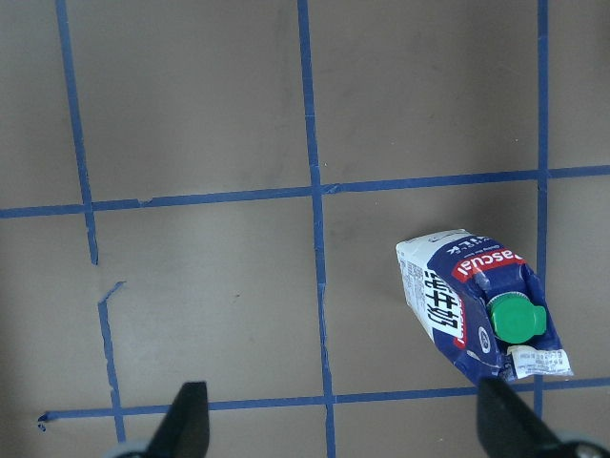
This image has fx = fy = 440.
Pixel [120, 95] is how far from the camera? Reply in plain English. From the viewpoint of this photo, pixel [120, 95] is 17.9 inches away.
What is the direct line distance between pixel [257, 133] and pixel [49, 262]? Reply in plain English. Between pixel [257, 133] and pixel [49, 262], the distance is 10.6 inches.
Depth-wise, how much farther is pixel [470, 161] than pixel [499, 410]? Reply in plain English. Along the viewing axis, pixel [470, 161] lies beyond pixel [499, 410] by 13.1 inches.
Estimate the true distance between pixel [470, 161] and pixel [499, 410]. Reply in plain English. From pixel [470, 161] to pixel [499, 410] it is 14.7 inches.
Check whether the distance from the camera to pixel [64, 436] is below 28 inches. Yep
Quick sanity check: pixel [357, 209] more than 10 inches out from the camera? Yep
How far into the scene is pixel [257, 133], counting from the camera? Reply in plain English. Seen from the camera, pixel [257, 133] lies at a depth of 18.1 inches.
